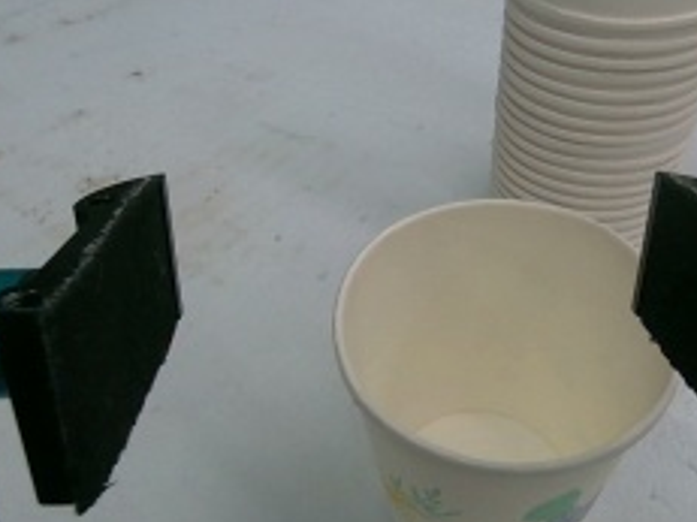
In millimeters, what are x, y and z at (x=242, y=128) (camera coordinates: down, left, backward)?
(-71, 56, -350)

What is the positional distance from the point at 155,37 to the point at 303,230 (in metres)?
0.243

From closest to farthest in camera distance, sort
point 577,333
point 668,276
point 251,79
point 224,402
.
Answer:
point 668,276
point 577,333
point 224,402
point 251,79

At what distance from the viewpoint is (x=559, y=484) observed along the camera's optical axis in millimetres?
119

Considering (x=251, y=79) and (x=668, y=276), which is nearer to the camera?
(x=668, y=276)

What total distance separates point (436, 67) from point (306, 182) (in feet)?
0.428

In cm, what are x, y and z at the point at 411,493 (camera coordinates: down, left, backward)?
(4.9, -1.4, -14.0)

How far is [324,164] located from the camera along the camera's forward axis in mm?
320

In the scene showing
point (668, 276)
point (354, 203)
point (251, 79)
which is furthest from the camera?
point (251, 79)

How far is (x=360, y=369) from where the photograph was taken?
149 millimetres

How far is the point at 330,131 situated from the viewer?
34.3 centimetres

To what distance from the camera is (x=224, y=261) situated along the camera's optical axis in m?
0.273

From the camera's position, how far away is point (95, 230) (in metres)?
0.087

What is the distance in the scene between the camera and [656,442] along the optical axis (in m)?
0.199

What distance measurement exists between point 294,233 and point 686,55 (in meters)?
0.161

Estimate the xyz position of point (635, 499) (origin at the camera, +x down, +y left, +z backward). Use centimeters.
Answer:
(6.8, -8.2, -18.7)

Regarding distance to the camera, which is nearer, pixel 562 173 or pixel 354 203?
pixel 562 173

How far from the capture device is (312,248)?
276 millimetres

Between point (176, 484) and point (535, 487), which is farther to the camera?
point (176, 484)

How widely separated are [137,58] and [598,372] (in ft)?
1.196

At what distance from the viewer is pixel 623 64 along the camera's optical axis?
7.71 inches
